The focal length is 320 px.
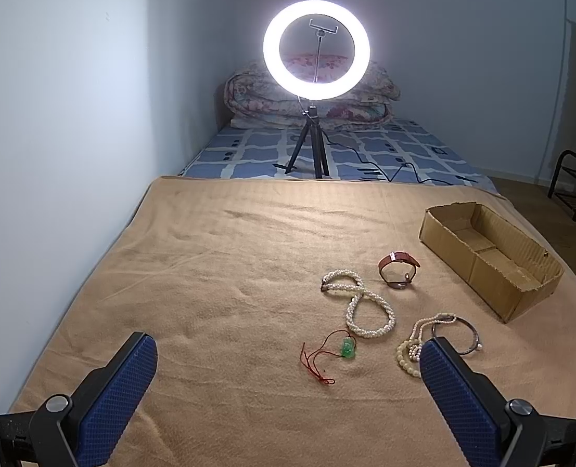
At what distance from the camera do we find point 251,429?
0.289 m

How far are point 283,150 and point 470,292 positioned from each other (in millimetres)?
781

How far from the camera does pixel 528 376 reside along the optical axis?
0.315 metres

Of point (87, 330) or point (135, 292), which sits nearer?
point (87, 330)

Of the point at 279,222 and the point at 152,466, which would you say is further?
the point at 279,222

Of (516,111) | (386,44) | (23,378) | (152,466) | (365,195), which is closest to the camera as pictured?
(152,466)

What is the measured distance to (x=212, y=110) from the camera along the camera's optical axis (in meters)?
1.235

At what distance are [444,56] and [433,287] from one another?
67.40 inches

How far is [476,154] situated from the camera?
6.121 feet

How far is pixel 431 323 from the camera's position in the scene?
1.353 ft

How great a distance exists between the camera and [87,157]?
0.485 meters

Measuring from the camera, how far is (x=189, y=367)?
0.354m

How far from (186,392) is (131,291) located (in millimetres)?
207

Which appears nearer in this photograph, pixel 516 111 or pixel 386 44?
pixel 386 44

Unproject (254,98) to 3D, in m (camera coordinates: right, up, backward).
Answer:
(-0.140, 0.569, -1.265)

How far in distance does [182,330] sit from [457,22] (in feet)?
6.775

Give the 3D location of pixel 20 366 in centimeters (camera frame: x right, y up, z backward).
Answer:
(-37.3, -18.0, -30.1)

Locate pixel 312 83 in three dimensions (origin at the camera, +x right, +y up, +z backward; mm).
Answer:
(61, 367, -728)

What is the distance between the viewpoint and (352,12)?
145.0cm

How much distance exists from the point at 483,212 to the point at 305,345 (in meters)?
0.490

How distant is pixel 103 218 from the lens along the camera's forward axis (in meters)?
0.549

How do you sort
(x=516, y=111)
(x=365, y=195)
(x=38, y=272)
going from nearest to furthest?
(x=38, y=272) → (x=365, y=195) → (x=516, y=111)

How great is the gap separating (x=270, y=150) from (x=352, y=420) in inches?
36.83
